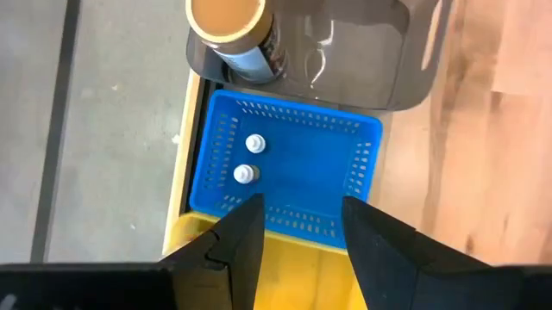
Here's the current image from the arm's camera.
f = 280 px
Let me check the distance from the small jar located at (235, 26) to the blue tray located at (315, 163).
[A] 15.8 centimeters [B] 43.2 centimeters [C] 71.4 centimeters [D] 26.1 centimeters
Answer: A
Quick one: is the blue tray located at (315, 163) under 30 centimeters wide?
[A] Yes [B] No
Answer: A
Tell me the distance from the viewpoint to the blue tray located at (315, 163).
[A] 15.5 centimeters [B] 108.4 centimeters [C] 29.6 centimeters [D] 56.6 centimeters
Answer: C
